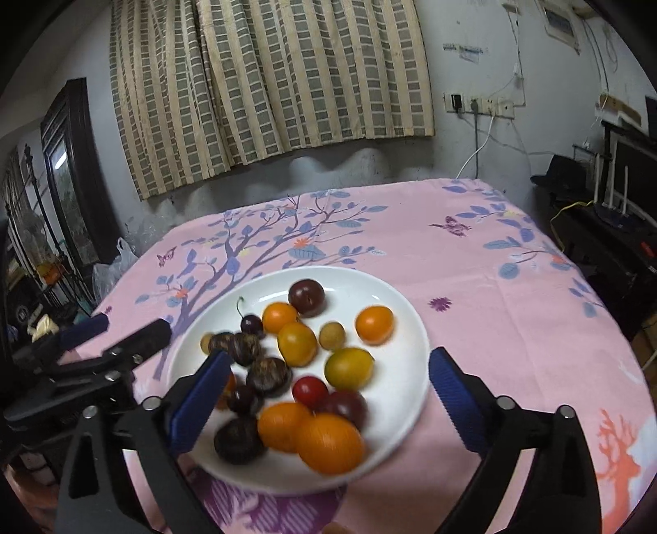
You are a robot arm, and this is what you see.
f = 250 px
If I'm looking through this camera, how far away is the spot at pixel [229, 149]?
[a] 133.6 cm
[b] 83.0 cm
[b]
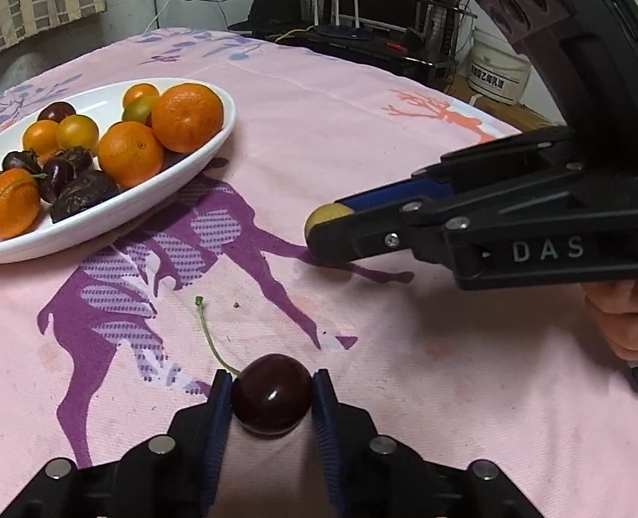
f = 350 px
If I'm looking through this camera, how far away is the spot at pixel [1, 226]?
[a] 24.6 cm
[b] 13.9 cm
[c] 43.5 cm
[b]
